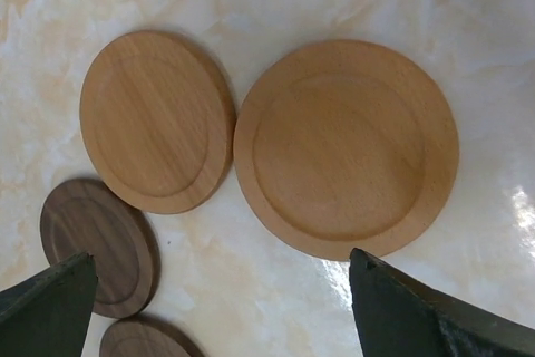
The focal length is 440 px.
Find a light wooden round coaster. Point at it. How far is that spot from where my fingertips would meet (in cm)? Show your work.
Where the fingertips would meet: at (220, 262), depth: about 14.9 cm
Light wooden round coaster: at (347, 146), depth: about 17.4 cm
Ahead = object depth - fingertip depth = 17.4 - 14.9 = 2.5 cm
Right of the fingertips: about 5.1 cm
Down from the fingertips: about -4.3 cm
Distance = sqrt(ahead^2 + right^2 + down^2) = sqrt(2.5^2 + 5.1^2 + (-4.3)^2) = 7.1 cm
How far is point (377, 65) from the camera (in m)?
0.16
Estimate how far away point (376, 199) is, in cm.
17.5
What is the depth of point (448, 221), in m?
0.17
